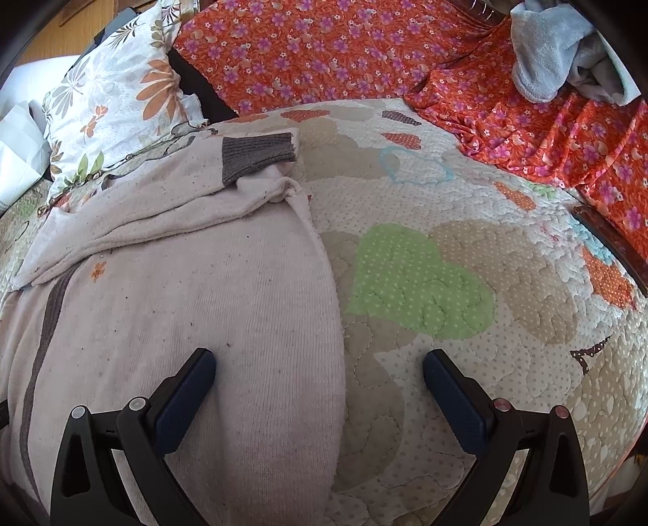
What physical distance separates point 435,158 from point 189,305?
0.311m

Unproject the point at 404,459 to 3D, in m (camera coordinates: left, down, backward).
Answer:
(-0.034, 0.073, -0.077)

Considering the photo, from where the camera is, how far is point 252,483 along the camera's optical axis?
0.069 metres

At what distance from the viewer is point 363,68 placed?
0.417m

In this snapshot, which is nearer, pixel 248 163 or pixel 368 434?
pixel 368 434

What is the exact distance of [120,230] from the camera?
16.2 centimetres

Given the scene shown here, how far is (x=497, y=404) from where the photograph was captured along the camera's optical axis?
5.8 centimetres

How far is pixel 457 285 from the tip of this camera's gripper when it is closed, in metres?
0.089

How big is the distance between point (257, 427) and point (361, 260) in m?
0.109

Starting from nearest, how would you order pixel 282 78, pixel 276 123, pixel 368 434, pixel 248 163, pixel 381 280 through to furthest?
pixel 368 434
pixel 381 280
pixel 248 163
pixel 276 123
pixel 282 78

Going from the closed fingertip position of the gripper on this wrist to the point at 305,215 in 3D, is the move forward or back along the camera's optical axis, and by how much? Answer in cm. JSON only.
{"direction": "forward", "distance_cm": 3.5}

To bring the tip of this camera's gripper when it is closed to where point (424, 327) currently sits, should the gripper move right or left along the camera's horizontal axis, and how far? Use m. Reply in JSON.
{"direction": "right", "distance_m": 0.052}

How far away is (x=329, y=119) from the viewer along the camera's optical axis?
0.341 metres

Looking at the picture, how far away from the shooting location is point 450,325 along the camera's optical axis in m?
0.118

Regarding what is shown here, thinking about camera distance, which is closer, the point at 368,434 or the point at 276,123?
the point at 368,434

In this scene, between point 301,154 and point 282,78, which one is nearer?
point 301,154

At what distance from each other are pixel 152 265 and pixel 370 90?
0.601 meters

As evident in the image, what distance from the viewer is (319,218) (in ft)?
0.601

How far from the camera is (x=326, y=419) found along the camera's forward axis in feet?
0.289

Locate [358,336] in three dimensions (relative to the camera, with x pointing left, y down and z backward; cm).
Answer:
(-1.8, 2.8, -11.5)

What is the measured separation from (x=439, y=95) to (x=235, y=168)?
45.5cm

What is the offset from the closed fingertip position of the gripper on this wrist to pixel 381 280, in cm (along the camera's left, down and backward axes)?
(-3.4, -3.5, -1.1)

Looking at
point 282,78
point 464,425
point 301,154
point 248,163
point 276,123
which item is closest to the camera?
point 464,425

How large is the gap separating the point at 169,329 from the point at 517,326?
19.8cm

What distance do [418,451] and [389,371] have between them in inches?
1.56

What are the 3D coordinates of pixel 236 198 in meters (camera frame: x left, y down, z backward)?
(0.067, -0.065, -0.186)

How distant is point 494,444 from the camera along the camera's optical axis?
4.3cm
